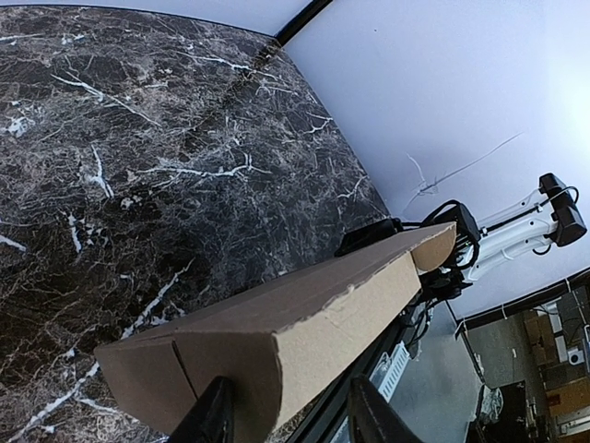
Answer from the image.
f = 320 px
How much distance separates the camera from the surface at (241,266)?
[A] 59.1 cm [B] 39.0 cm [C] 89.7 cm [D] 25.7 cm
[B] 39.0 cm
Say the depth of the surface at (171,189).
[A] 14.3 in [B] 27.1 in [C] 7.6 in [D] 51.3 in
[A] 14.3 in
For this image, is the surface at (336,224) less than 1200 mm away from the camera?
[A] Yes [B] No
[A] Yes
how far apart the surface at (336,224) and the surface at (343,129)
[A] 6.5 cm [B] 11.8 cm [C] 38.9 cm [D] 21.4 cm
[C] 38.9 cm
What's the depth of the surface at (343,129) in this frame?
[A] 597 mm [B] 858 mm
[B] 858 mm
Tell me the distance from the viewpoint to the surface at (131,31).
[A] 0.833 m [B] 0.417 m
[B] 0.417 m
